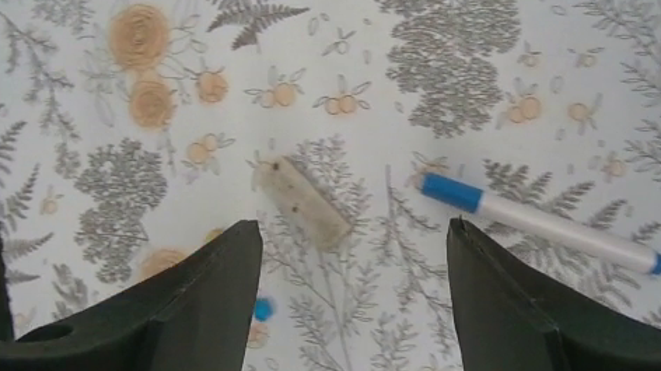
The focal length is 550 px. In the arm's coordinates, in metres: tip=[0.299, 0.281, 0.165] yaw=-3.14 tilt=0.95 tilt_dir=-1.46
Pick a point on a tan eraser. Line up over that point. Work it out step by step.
Tan eraser: at (305, 200)
Going straight down, the gripper lands at: (396, 217)
Gap right in the image ~ -0.047 m
Gap up in the image ~ 0.009 m
Image right, in the arm's axes = (cos(yaw), sin(yaw)) = (cos(-3.14), sin(-3.14)) = (-1.000, -0.002)
Image up, in the arm's axes = (-sin(yaw), cos(yaw)) = (0.002, -1.000)
Move = gap right * image right + gap up * image up = -0.047 * (-1.000, -0.002) + 0.009 * (0.002, -1.000) = (0.047, -0.009) m
New position = tip + move = (0.299, 0.281) + (0.047, -0.009) = (0.346, 0.272) m
Distance to move = sqrt(0.047**2 + (-0.009)**2) = 0.048 m
Lined up already (within 0.02 m)? 0.048 >= 0.02, so no
